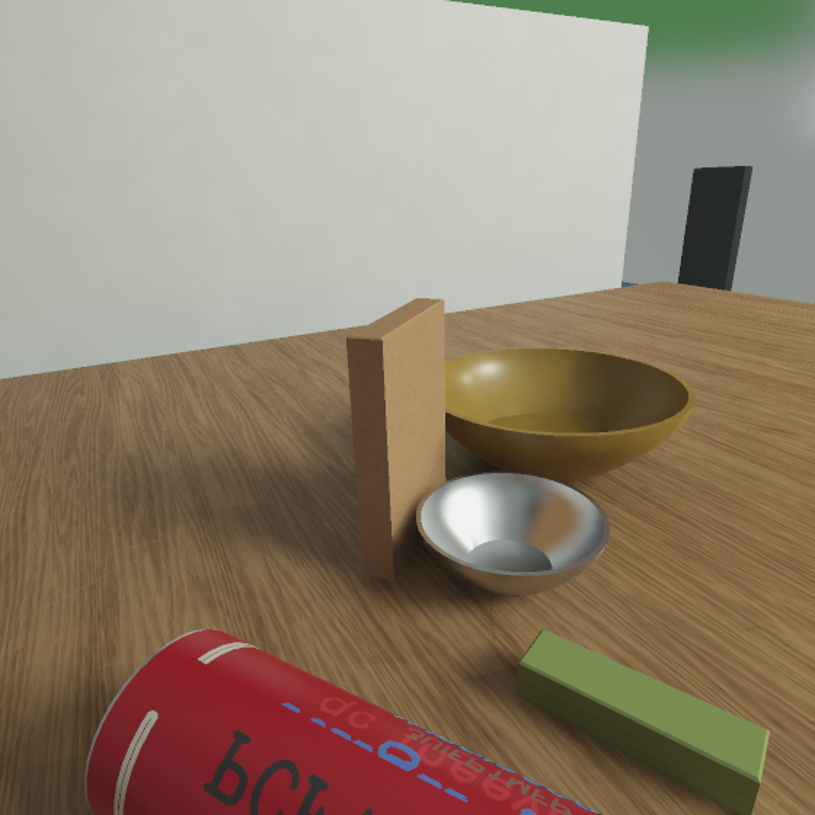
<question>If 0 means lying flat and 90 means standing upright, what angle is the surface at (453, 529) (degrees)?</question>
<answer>47</answer>
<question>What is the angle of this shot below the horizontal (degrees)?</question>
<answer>21</answer>
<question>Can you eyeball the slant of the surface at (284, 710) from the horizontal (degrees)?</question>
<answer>4</answer>
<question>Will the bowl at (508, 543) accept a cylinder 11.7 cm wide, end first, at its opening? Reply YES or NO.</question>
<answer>NO.</answer>
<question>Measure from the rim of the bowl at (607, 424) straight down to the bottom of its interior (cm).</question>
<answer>4.1</answer>
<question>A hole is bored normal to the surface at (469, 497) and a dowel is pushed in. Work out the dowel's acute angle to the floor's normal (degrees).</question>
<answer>57</answer>
